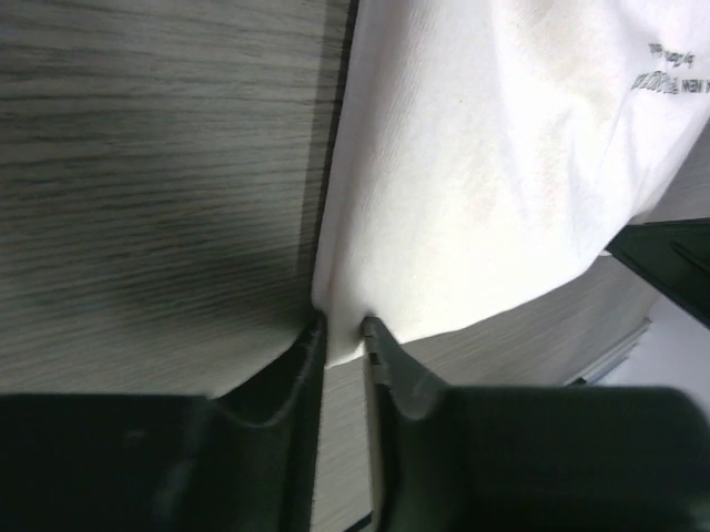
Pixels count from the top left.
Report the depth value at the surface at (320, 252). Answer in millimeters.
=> 132
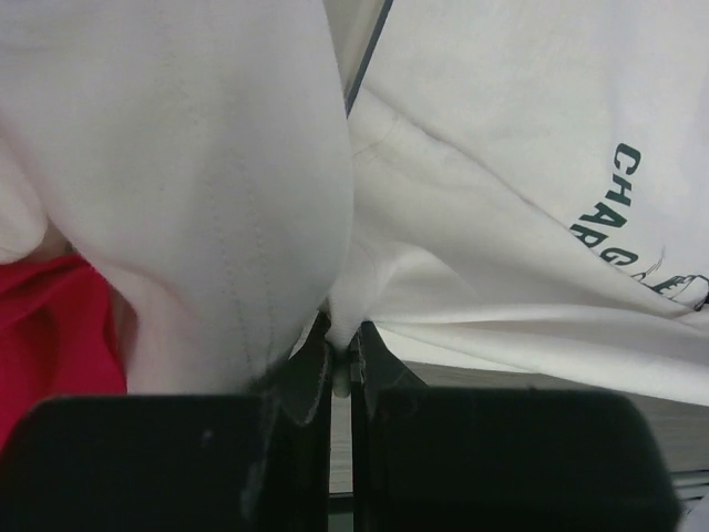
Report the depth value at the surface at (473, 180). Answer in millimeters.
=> 204
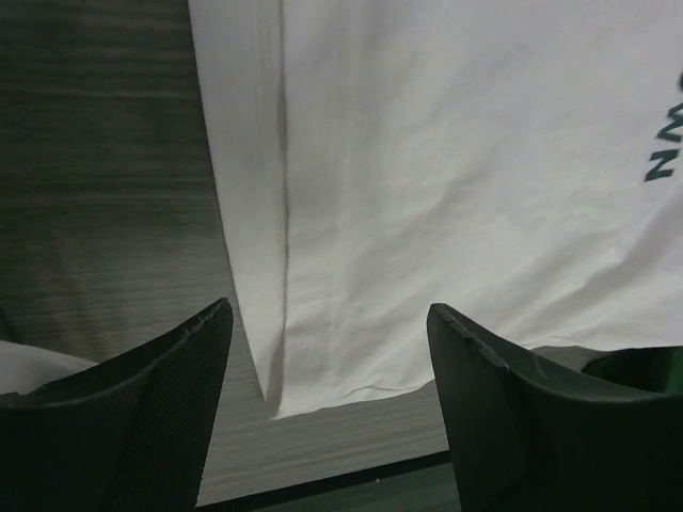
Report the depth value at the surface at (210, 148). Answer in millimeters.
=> 154
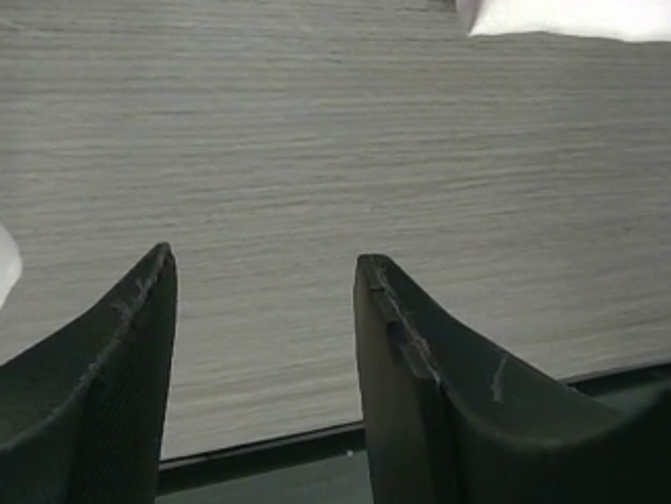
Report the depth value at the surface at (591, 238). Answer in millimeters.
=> 377
